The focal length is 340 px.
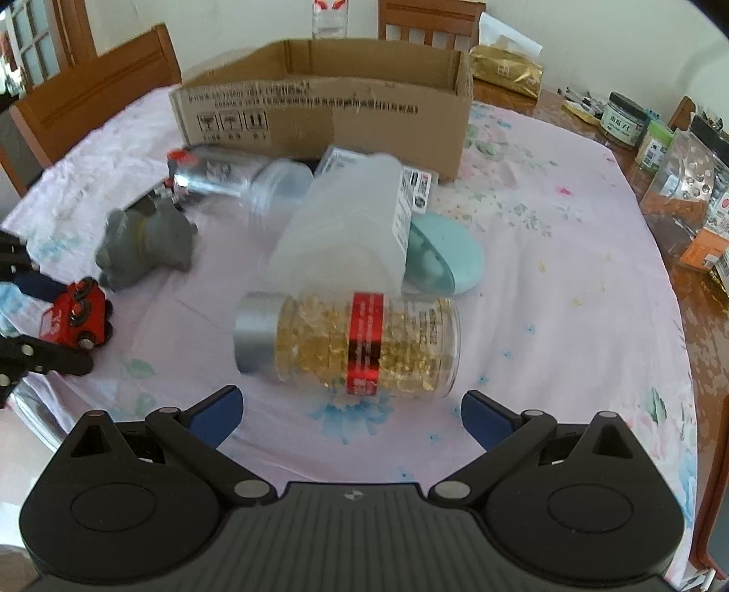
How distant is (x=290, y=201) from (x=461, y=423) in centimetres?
15.0

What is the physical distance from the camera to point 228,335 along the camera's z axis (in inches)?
6.90

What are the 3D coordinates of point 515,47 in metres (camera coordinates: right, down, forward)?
(0.263, -0.428, 0.373)

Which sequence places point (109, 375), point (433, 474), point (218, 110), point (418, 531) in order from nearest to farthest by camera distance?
point (418, 531), point (433, 474), point (109, 375), point (218, 110)

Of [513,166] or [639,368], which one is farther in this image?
[513,166]

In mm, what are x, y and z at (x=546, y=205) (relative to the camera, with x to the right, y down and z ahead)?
(165, -91, 245)

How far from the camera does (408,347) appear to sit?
12.8 centimetres

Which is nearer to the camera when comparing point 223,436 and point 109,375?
point 223,436

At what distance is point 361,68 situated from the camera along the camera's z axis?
373 mm

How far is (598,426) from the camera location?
0.070 metres

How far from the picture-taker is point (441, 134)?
21.1cm

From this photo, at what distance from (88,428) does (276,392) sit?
9.8 cm

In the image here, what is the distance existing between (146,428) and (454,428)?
0.420 feet

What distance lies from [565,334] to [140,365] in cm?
24.9

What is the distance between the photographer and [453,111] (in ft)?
0.637

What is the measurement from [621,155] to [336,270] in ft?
1.608

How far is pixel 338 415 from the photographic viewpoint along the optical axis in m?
0.152

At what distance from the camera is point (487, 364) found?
0.166 metres

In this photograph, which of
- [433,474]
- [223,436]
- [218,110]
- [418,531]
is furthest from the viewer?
[218,110]

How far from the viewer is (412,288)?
193 millimetres

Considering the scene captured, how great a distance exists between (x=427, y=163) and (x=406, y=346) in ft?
0.552

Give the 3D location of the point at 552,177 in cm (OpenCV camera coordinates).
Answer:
(19.7, -13.3, 27.3)
